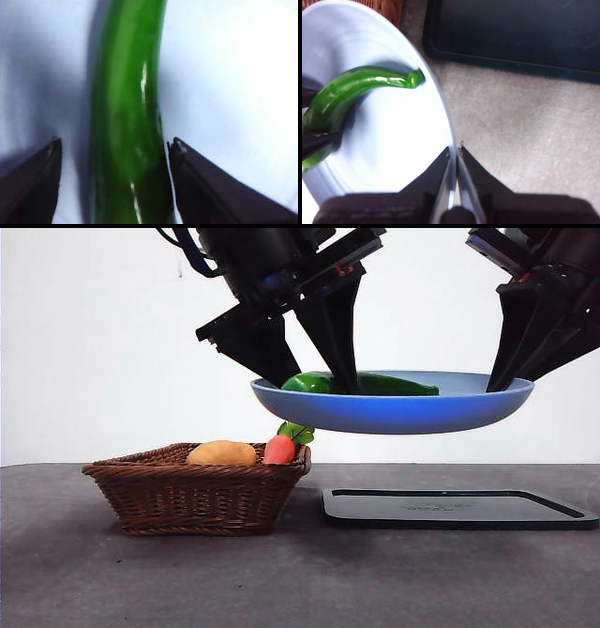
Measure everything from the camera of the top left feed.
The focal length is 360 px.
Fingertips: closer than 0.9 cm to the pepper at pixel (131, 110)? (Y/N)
N.
